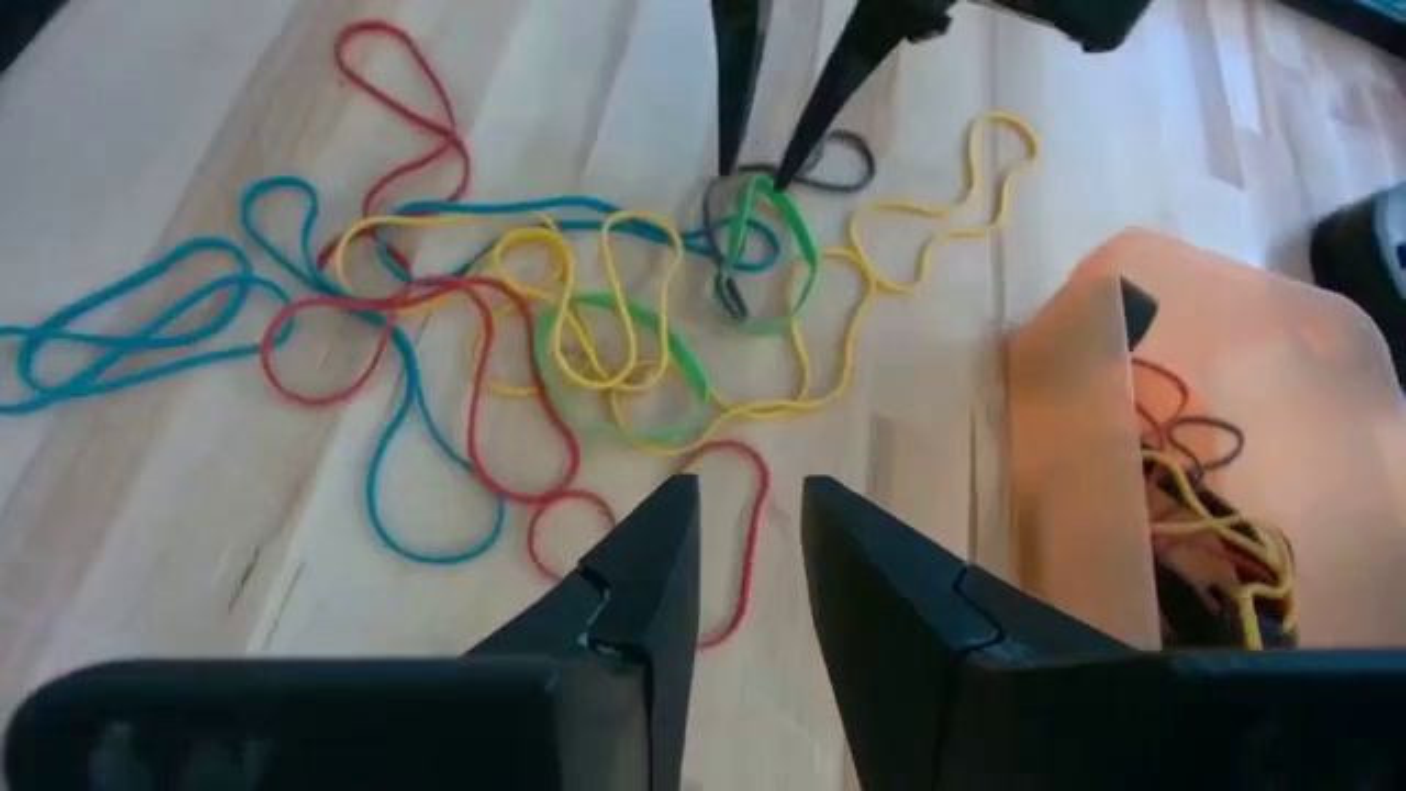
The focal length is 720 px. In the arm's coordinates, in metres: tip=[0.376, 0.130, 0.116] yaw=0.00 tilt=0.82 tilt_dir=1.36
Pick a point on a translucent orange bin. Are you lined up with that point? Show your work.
Translucent orange bin: pixel (1270, 348)
Where the gripper would land if lowered straight down: (642, 619)
Error right in the image ≈ 0.258 m
Error up in the image ≈ 0.113 m
Image right, in the arm's axes = (cos(yaw), sin(yaw)) = (cos(0.00), sin(0.00)) = (1.000, 0.000)
Image up, in the arm's axes = (-sin(yaw), cos(yaw)) = (0.000, 1.000)
Move = error right × image right + error up × image up = 0.258 × (1.000, 0.000) + 0.113 × (0.000, 1.000) = (0.258, 0.113) m
New position = tip + move = (0.376, 0.130) + (0.258, 0.113) = (0.634, 0.243) m
Length of the move = √(0.258² + 0.113²) = 0.282 m
Lined up (within 0.02 m)? 0.282 ≥ 0.02, so no
